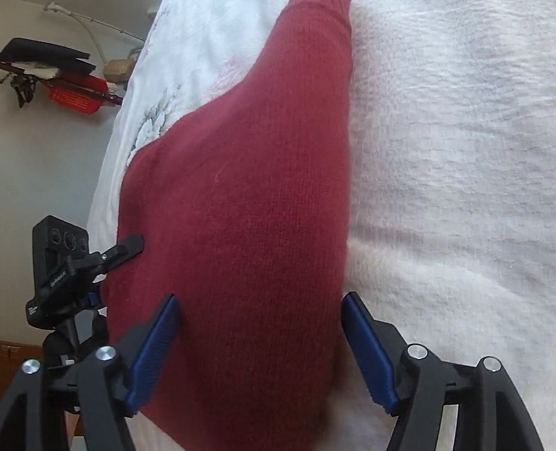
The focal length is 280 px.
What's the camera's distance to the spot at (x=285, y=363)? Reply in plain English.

The range from the camera to the spot at (x=285, y=363) is 0.101 m.

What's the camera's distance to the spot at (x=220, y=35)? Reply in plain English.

The range from the camera to the spot at (x=220, y=35) is 0.355 m.

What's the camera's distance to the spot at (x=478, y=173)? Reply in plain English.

The range from the camera to the spot at (x=478, y=173) is 0.097 m.

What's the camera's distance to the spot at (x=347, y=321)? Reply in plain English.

The range from the camera to the spot at (x=347, y=321) is 0.107 m.

